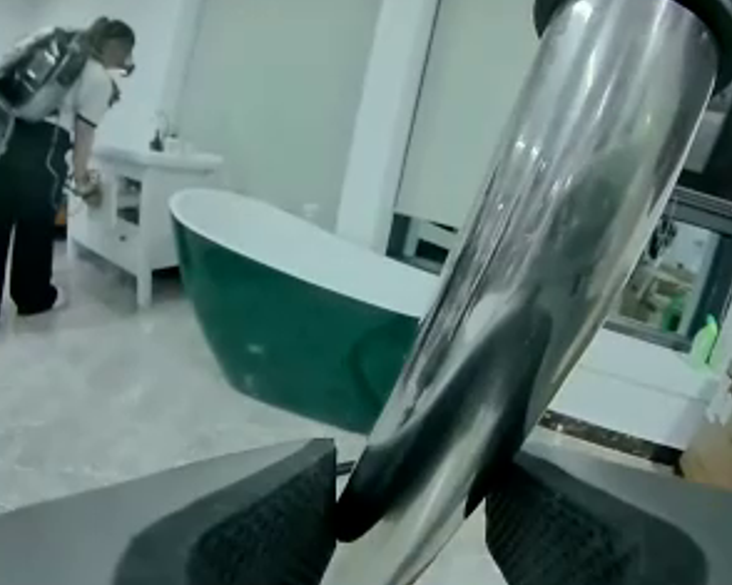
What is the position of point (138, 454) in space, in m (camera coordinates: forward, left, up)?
(1.003, 0.670, -0.479)

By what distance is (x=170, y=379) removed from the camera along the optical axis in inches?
53.75

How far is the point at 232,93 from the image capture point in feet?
6.780

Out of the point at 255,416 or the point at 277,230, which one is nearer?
the point at 255,416

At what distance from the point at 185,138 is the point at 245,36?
2.516 ft

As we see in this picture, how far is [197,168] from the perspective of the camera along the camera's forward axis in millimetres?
1872

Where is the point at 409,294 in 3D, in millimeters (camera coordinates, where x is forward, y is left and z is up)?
(1512, -175, -11)

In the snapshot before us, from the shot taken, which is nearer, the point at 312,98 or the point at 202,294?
the point at 202,294

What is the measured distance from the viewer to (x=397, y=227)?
2.052 m

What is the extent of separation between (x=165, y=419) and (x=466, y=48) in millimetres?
1927

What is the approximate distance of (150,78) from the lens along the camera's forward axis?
2178 millimetres

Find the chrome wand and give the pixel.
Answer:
(566, 197)

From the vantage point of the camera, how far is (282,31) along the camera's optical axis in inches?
73.07

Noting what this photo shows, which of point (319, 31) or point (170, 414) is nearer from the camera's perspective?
point (170, 414)

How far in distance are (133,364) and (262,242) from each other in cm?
72.6

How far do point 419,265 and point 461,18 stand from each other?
4.351 ft

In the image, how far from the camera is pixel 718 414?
3.311 feet

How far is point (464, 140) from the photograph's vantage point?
1.580m
